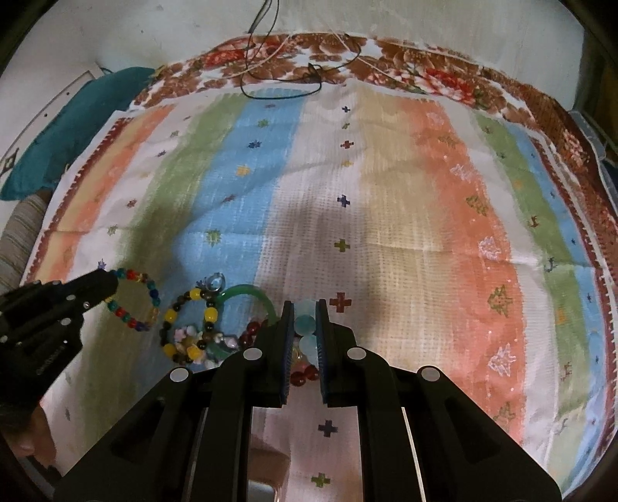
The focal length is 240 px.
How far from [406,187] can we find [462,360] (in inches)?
8.45

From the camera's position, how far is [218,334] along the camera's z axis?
20.4 cm

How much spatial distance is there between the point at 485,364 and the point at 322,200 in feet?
0.845

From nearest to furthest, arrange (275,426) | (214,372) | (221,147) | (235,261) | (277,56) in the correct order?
(214,372) < (275,426) < (235,261) < (221,147) < (277,56)

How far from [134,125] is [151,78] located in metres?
0.315

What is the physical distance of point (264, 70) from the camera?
49.3 cm

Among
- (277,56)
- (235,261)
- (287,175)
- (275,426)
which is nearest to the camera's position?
(275,426)

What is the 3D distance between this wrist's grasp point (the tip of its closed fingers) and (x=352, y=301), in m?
0.093

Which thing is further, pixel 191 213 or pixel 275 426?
pixel 191 213

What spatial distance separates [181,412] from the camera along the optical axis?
0.050 m

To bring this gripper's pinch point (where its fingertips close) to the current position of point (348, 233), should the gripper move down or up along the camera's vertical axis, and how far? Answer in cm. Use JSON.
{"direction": "up", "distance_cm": 5.6}

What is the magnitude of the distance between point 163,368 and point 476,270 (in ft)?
1.153

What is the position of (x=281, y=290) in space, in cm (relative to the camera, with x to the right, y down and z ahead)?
(-2.5, 3.6, 22.3)

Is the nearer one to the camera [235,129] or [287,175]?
[287,175]

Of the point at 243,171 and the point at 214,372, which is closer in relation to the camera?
the point at 214,372

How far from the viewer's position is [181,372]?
0.064 metres

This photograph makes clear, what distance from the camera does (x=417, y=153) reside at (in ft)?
1.030

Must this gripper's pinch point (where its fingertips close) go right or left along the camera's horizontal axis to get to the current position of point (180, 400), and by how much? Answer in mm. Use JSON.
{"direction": "left", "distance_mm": 39}

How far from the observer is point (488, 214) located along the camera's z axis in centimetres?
25.7

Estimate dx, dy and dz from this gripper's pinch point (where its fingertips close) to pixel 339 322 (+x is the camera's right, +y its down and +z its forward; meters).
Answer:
(0.027, 0.026, 0.075)

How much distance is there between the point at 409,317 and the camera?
0.202 m

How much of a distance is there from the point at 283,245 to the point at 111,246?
0.264 metres

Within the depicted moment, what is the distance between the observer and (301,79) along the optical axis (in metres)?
0.463

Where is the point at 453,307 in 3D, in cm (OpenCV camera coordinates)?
(14.5, 5.6, 20.2)

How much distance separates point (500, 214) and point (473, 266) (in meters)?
0.120

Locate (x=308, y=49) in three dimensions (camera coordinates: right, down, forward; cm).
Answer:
(0.0, -61.2, 52.1)

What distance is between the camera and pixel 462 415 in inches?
1.80
